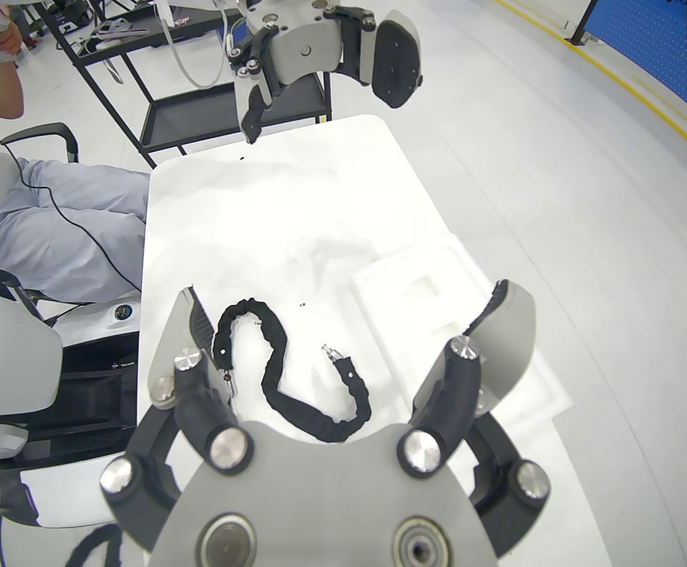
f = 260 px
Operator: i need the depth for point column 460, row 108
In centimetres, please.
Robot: Approx. 154 centimetres.
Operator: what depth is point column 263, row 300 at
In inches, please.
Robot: Approx. 18 inches.
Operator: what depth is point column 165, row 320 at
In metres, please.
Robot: Approx. 0.44 metres.
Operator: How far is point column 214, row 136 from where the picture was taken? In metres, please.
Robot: Approx. 0.89 metres.
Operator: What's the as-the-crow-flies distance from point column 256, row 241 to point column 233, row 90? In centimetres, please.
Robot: Approx. 88 centimetres.
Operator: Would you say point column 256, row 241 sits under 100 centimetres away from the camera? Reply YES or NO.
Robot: YES.
